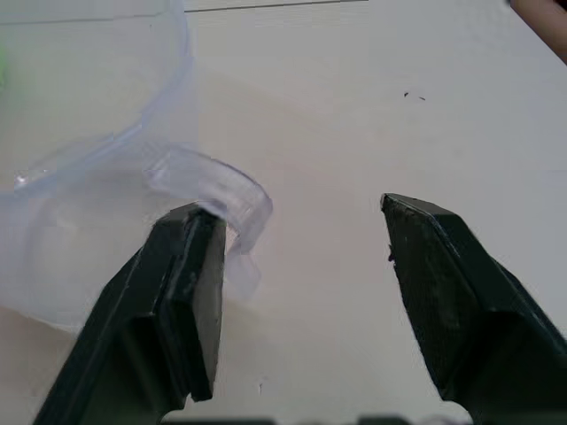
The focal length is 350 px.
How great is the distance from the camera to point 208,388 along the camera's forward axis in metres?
0.067

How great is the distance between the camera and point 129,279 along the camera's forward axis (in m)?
0.061

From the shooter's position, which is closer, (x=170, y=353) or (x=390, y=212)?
(x=170, y=353)

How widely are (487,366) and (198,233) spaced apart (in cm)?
5.9

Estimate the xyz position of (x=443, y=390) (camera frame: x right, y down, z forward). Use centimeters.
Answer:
(3.1, 3.5, 6.7)

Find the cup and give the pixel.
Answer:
[81,169]

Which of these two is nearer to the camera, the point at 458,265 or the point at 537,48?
the point at 458,265

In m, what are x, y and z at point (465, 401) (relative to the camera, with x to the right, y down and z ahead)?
(0.036, 0.038, 0.067)

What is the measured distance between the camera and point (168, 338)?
59 millimetres

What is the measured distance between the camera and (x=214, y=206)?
0.083 meters

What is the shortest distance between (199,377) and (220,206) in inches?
1.50

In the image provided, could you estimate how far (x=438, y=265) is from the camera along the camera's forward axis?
68 millimetres

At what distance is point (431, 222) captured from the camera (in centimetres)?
7.1

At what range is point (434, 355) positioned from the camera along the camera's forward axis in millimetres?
70

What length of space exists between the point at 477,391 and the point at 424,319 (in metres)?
0.016

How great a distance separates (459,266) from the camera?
6.2 cm
